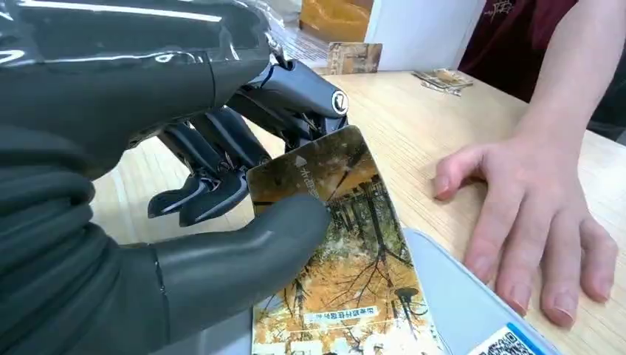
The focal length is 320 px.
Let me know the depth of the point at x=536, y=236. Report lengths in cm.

About 20.4 centimetres

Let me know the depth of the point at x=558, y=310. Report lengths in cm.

About 17.7 centimetres

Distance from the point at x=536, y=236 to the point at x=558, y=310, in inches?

About 1.8 inches

